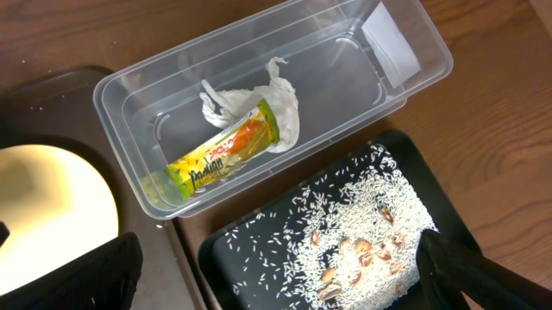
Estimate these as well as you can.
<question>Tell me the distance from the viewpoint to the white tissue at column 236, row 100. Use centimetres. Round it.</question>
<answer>32</answer>
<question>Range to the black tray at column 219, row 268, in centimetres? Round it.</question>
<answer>31</answer>
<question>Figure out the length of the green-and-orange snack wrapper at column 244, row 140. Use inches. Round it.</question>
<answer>5</answer>
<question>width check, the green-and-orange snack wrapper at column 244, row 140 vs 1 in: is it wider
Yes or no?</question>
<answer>yes</answer>
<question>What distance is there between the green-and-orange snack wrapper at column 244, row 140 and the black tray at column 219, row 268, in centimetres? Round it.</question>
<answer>15</answer>
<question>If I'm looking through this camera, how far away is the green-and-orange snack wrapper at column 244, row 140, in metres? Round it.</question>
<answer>0.30</answer>
